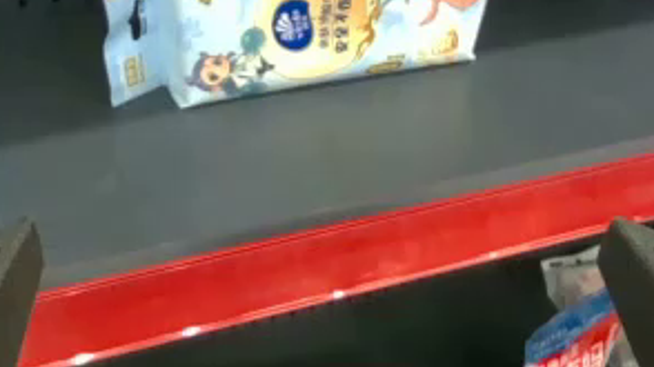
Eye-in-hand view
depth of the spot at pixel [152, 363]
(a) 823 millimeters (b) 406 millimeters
a
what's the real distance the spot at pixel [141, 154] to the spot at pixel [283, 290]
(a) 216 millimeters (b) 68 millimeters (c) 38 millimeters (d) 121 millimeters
d
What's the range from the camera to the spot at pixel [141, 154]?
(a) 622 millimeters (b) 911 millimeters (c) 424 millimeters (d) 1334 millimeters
c
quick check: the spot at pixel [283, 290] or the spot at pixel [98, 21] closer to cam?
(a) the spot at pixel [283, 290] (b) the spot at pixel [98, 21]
a
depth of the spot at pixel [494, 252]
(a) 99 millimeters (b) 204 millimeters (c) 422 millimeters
c
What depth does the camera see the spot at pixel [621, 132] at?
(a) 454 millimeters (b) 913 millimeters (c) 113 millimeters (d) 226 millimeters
a
